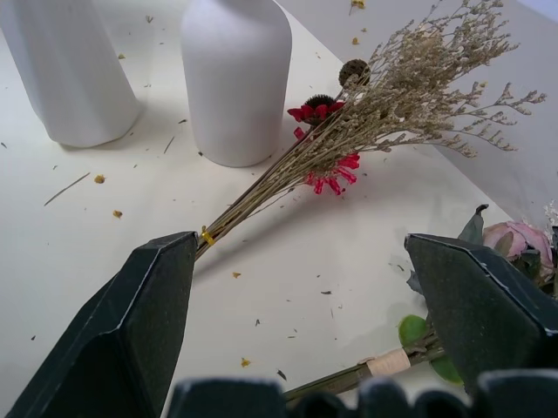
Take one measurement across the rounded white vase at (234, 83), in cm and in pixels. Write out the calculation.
Real size ≈ 7.2 cm
Opposite edges: (187, 83), (286, 83)
Size in the image = 286 − 187 = 99 px
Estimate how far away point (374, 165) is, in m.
0.323
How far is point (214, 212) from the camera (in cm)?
26.8
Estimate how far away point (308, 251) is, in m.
0.260
